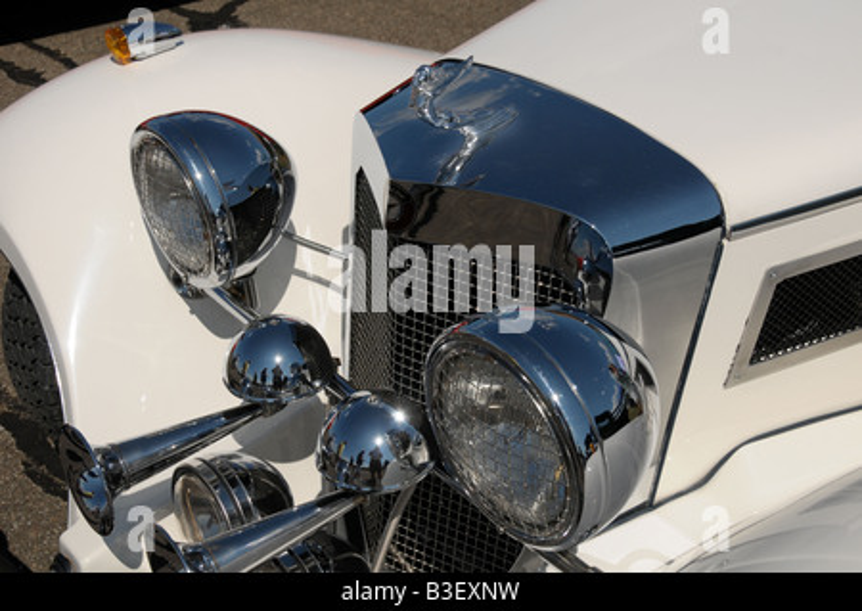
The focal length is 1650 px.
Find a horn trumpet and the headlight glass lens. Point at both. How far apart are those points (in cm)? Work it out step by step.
Horn trumpet: at (345, 462), depth ~ 146.8 cm
Headlight glass lens: at (500, 443), depth ~ 137.7 cm
Gap in the image plane ~ 13.6 cm
Depth gap = 146.8 - 137.7 = 9.1 cm
Distance = sqrt(gap in the image plane**2 + depth gap**2) = sqrt(13.6**2 + 9.1**2) = 16.4 cm
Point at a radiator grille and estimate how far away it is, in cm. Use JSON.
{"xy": [401, 370], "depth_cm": 166.3}
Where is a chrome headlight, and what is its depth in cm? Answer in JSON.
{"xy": [543, 422], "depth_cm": 134.0}
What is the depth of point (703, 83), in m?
1.579
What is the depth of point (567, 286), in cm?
148.7
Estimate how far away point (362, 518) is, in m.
1.766
